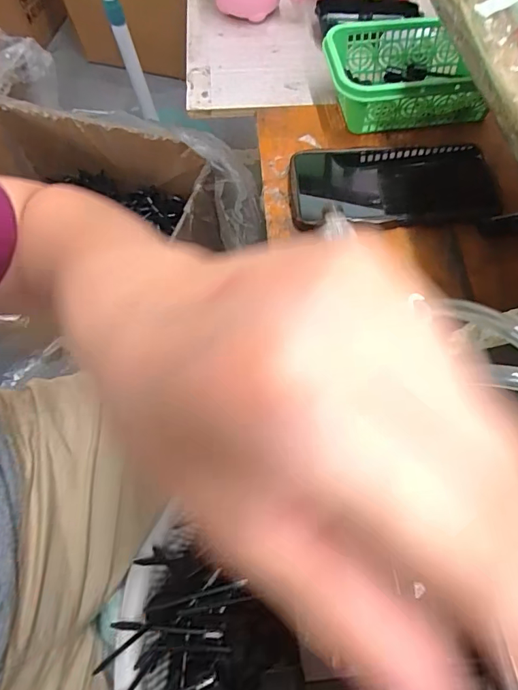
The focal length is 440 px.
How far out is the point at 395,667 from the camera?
96 millimetres

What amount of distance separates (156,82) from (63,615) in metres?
1.538

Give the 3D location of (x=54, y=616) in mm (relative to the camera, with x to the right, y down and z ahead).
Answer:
(-136, 181, 379)

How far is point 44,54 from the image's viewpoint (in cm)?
88.6

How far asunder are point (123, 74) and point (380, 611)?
5.843ft

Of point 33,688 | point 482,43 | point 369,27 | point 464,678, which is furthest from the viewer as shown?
point 33,688

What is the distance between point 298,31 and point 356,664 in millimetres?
521

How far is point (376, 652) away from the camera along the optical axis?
9.7cm

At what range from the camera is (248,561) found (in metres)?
0.104

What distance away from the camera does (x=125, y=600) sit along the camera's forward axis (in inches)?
16.59

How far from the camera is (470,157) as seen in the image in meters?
0.370

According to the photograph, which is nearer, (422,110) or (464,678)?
(464,678)

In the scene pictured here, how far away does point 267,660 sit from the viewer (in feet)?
1.318

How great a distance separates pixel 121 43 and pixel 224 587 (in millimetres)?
1136

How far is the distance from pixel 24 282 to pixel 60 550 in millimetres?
223

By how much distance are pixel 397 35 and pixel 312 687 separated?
456 millimetres

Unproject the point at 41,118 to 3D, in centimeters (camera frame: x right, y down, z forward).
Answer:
(-37.1, -41.8, 78.5)

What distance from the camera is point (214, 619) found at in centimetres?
41.8

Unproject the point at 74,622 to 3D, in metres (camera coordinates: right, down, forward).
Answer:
(-0.128, 0.194, 0.394)

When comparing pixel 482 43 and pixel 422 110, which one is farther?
pixel 422 110

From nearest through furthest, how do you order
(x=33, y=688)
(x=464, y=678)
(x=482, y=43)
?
(x=464, y=678)
(x=482, y=43)
(x=33, y=688)

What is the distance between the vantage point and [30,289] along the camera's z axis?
0.267 metres

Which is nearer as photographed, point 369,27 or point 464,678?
point 464,678
